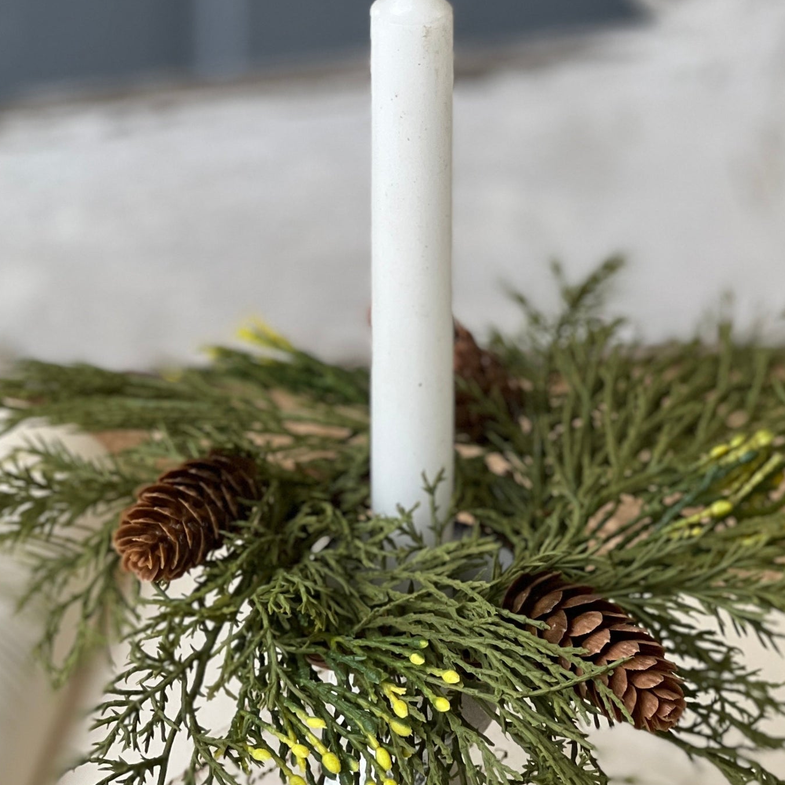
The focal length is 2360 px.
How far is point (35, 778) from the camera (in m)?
0.789
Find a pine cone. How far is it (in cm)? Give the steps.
Pixel: (606, 649)
Edges: (522, 576), (678, 719)
Size in the image = sqrt((678 - 522)^2 + (719 - 576)^2) = 212 px
True size: about 4.7 cm
Depth = focal length * true size / size in the image = 2360 * 4.7 / 212 = 52.3 cm
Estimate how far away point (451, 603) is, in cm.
53.7
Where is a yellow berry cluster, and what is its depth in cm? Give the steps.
Pixel: (368, 738)
Edges: (258, 762), (460, 682)
Size in the image = sqrt((460 - 258)^2 + (762 - 682)^2) = 217 px
True size: about 4.8 cm
Depth = focal length * true size / size in the image = 2360 * 4.8 / 217 = 52.2 cm
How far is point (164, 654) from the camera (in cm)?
53.8
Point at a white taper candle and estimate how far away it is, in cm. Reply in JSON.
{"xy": [412, 247], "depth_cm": 54.2}
